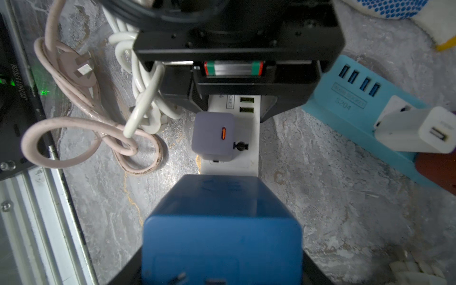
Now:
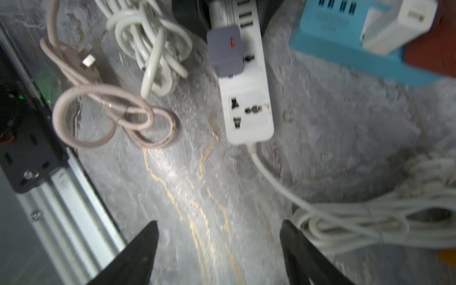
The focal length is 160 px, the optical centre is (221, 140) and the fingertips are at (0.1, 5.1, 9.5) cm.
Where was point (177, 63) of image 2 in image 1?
[169, 109]
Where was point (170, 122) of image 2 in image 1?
[156, 152]
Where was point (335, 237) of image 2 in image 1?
out of view
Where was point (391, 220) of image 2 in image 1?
out of view
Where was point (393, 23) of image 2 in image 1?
[412, 133]
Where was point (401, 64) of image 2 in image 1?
[411, 165]
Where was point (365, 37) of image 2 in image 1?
[379, 125]
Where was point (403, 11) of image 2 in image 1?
[426, 125]
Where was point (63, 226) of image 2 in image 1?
[30, 223]
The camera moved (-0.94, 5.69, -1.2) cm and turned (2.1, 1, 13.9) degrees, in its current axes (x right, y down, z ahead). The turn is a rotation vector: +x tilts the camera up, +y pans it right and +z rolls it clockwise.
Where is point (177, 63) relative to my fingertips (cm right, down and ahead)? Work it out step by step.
Same point in image 1: (169, 109)
Lens distortion: small
Without the rotation = (169, 109) rotated by (-2.1, -1, -13.9) degrees = (161, 129)
Parallax in y = 129 - 63 = 66 px
Pixels from centre = 129 - 140 = -11 px
Depth = (focal length * move down - pixels from centre * move ahead) / parallax = (160 * 5.69 - (-11) * (-1.2)) / 66 = (910.4 - 13.2) / 66 = 897.2 / 66 = 13.6 cm
Right of the camera ~ -3.8 cm
Down from the camera ~ -6.0 cm
From the fingertips = (right, down, depth) - fingertips = (-3.8, -6.0, 13.6) - (0.1, 5.1, 9.5) = (-3.9, -11.1, 4.1) cm
Would closing now pinch that exact spot? no
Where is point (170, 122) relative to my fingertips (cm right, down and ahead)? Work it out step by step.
Same point in image 1: (156, 152)
Lens distortion: small
Without the rotation = (156, 152) rotated by (-2.1, -1, -13.9) degrees = (158, 174)
Parallax in y = 174 - 122 = 52 px
Pixels from centre = 174 - 140 = 34 px
Depth = (focal length * move down - pixels from centre * move ahead) / parallax = (160 * 5.69 - 34 * (-1.2)) / 52 = (910.4 - (-40.8)) / 52 = 951.2 / 52 = 18.3 cm
Right of the camera ~ -5.8 cm
Down from the camera ~ -1.9 cm
From the fingertips = (right, down, depth) - fingertips = (-5.8, -1.9, 18.3) - (0.1, 5.1, 9.5) = (-5.9, -7.0, 8.8) cm
Would closing now pinch that exact spot? no
